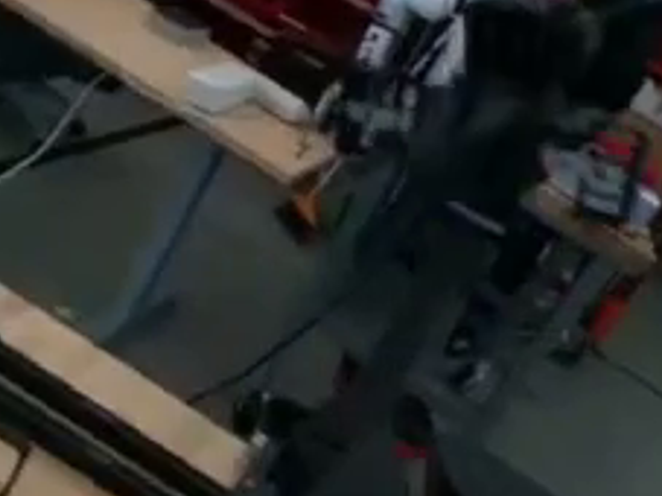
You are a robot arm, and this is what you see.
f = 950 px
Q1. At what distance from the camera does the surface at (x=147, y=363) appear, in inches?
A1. 104.2 in

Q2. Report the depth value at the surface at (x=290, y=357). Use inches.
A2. 116.5 in

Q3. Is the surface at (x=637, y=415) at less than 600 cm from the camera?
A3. Yep

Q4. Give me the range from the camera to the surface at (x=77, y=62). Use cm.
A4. 353.4 cm

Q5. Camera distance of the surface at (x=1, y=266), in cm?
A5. 271.8 cm

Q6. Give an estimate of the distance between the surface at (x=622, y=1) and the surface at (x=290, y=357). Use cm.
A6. 247.8 cm

